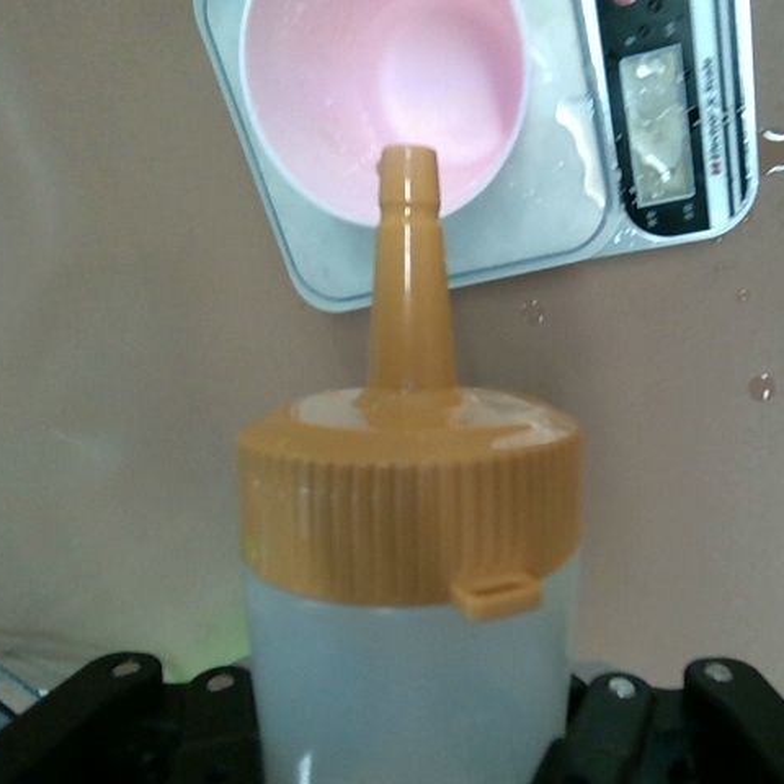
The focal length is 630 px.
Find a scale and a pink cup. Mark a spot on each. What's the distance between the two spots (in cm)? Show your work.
Scale: pixel (631, 159), depth ~ 24.6 cm
Pink cup: pixel (345, 77), depth ~ 23.5 cm
Gap across the image ~ 11.3 cm
Depth gap = 24.6 - 23.5 = 1.1 cm
Distance = sqrt(gap across the image**2 + depth gap**2) = sqrt(11.3**2 + 1.1**2) = 11.4 cm
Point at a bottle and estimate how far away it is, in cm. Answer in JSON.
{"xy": [410, 502], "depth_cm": 7.3}
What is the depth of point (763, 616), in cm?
34.9
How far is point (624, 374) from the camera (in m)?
0.307
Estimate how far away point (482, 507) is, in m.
0.077
